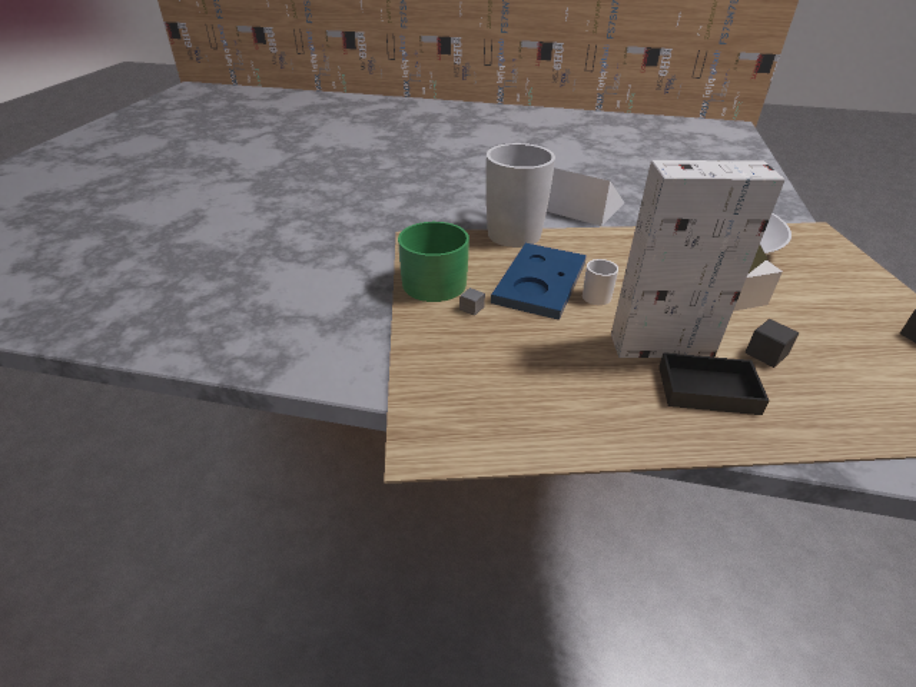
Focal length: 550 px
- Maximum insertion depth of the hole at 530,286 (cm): 0.7
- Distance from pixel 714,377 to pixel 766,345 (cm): 6.3
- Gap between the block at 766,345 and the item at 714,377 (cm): 3.0
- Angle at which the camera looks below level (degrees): 39
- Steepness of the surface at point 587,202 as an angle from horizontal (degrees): 90
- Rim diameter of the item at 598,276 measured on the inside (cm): 3.1
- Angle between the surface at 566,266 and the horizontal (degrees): 2
